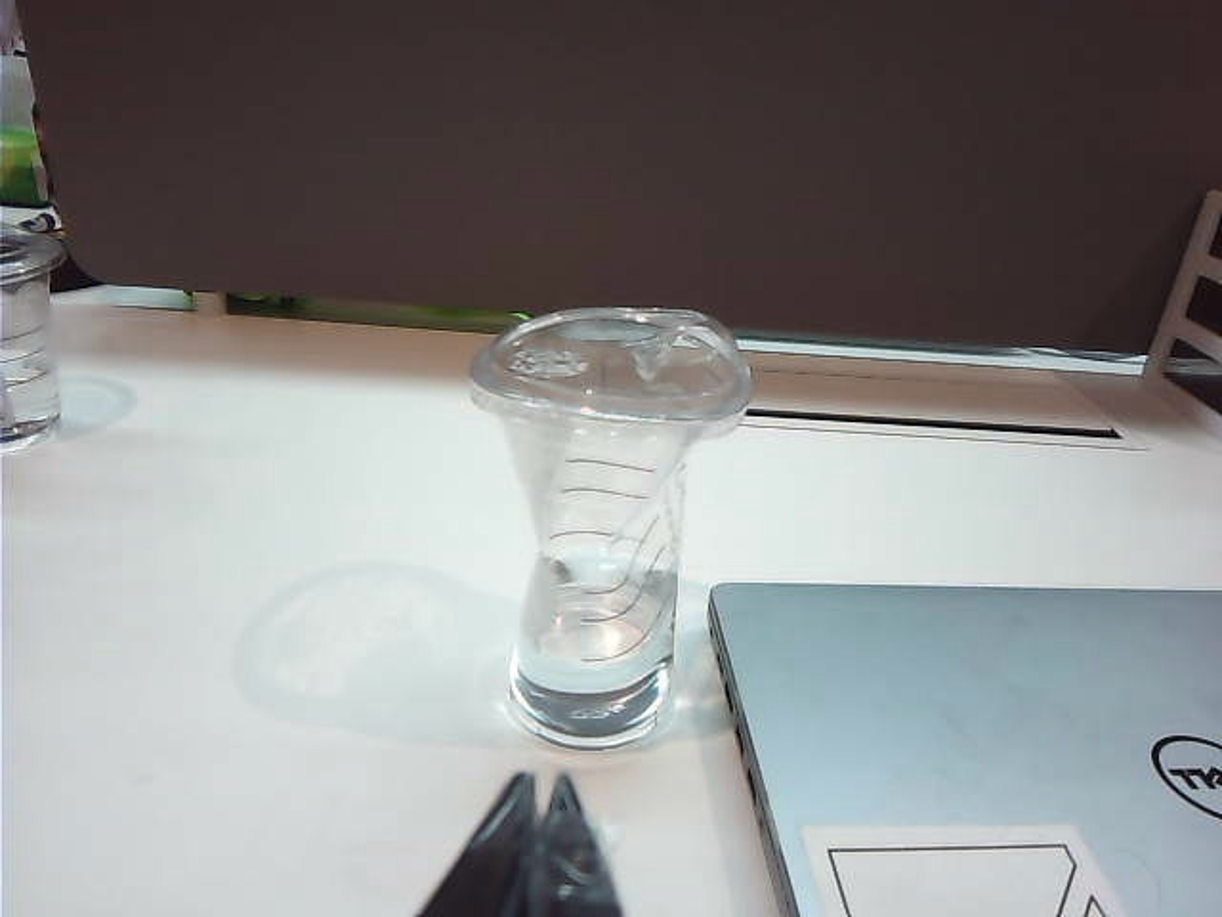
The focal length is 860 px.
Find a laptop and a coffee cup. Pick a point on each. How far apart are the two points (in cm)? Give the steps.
Laptop: pixel (993, 734), depth: about 31.4 cm
Coffee cup: pixel (606, 526), depth: about 28.6 cm
Gap across the image: about 15.9 cm
Depth gap = 31.4 - 28.6 = 2.8 cm
Straight-line distance = sqrt(gap across the image^2 + depth gap^2) = sqrt(15.9^2 + 2.8^2) = 16.1 cm
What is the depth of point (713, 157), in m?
0.647
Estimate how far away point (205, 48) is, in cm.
61.1
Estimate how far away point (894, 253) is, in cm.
68.1
